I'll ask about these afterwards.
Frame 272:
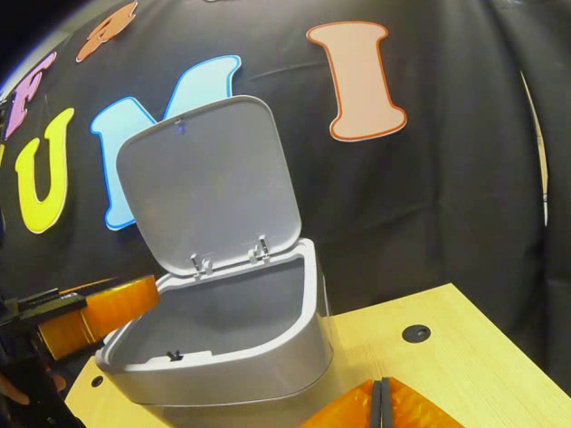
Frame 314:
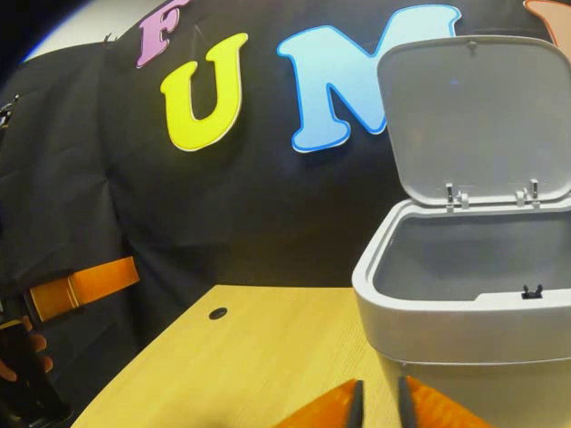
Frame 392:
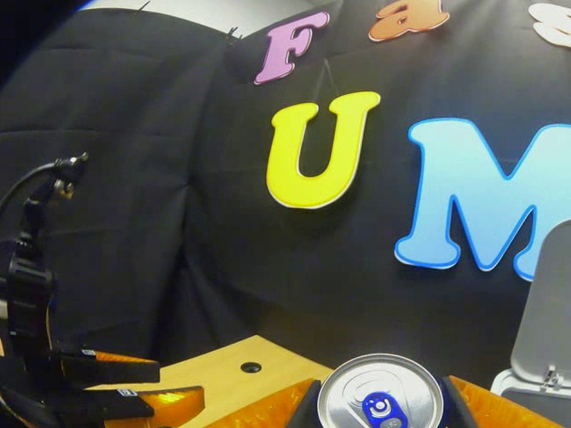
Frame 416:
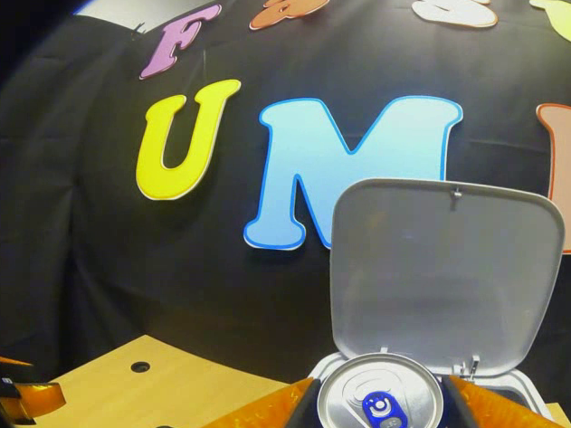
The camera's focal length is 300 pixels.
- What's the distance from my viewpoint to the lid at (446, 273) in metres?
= 0.190
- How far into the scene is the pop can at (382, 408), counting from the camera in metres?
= 0.096
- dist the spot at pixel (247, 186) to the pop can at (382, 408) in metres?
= 0.474
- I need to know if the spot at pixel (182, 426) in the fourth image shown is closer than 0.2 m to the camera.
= No.
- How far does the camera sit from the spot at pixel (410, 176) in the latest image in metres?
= 0.398
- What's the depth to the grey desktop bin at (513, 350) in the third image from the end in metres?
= 0.097
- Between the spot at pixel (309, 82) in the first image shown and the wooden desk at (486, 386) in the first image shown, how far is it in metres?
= 0.626
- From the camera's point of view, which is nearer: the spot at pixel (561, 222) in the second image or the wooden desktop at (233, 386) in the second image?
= spot at pixel (561, 222) in the second image
